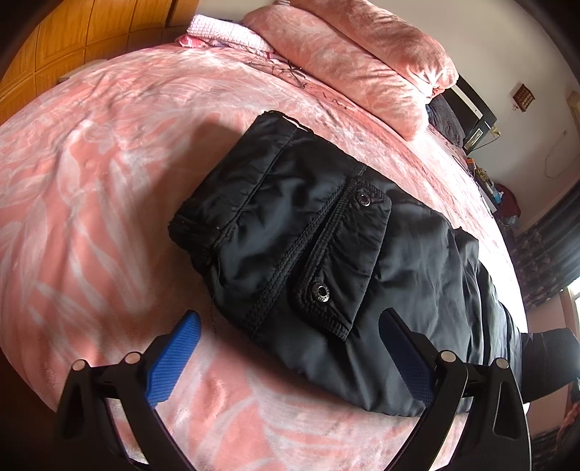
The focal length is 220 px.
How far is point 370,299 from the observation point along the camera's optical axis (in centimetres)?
12.7

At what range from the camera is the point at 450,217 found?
372mm

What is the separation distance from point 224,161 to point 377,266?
12.5 cm

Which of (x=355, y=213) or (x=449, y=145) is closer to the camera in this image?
(x=355, y=213)

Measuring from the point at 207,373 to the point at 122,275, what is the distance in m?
0.076

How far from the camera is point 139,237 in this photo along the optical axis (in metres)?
0.122

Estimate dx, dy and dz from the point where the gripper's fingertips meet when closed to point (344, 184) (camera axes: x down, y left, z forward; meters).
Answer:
(-0.081, -0.042, 0.028)

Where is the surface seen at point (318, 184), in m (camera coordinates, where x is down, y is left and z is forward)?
(-0.042, -0.020, 0.149)

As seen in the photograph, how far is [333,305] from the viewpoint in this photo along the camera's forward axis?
0.118 meters

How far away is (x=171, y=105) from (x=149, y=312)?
9.04 inches

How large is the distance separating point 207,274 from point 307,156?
113 millimetres

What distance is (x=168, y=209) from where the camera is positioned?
5.53 inches

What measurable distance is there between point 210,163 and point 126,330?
0.146m

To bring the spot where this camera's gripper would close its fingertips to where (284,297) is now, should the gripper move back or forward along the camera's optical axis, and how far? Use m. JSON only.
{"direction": "back", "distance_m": 0.019}

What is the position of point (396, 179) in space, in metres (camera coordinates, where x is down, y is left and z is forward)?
(-0.108, -0.172, 0.320)

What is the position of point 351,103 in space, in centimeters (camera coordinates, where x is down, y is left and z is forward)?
(-37.2, -16.1, 48.0)

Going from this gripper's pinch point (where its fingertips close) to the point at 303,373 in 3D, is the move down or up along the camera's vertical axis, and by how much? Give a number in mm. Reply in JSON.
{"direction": "down", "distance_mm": 30}

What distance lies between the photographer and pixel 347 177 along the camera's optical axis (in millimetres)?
162

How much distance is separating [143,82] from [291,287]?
1.182ft

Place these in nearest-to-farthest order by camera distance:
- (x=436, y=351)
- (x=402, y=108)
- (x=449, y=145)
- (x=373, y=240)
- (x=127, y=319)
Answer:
(x=436, y=351) < (x=127, y=319) < (x=373, y=240) < (x=402, y=108) < (x=449, y=145)

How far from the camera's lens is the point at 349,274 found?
130mm

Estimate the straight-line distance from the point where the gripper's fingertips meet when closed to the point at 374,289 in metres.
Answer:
0.054

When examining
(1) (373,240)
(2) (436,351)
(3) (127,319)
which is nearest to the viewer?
(2) (436,351)

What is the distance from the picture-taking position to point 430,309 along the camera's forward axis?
0.472 feet

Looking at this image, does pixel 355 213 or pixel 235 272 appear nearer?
pixel 235 272

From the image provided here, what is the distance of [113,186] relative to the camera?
12.8 cm

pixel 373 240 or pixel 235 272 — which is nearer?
pixel 235 272
